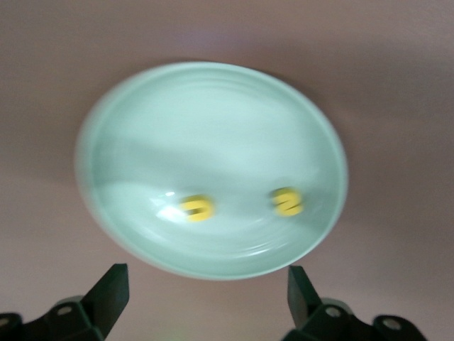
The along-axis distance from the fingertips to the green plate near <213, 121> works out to 5 cm.
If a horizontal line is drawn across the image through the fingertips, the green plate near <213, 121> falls above it.
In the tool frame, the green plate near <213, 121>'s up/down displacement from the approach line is 9 cm up.
